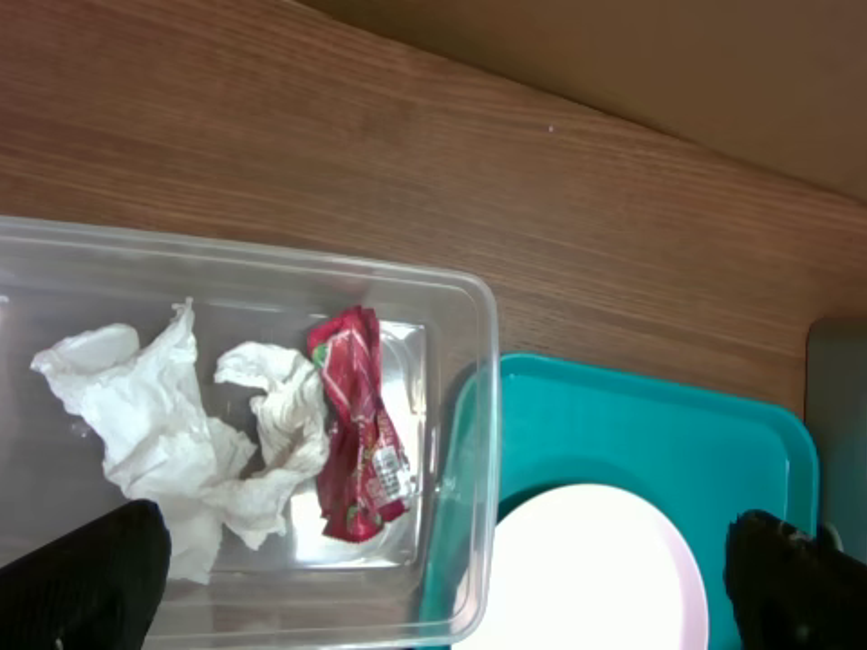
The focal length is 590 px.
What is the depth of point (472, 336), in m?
0.317
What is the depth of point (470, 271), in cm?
42.8
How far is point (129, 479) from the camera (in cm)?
31.3
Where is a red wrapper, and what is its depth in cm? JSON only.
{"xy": [365, 477], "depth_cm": 34.4}
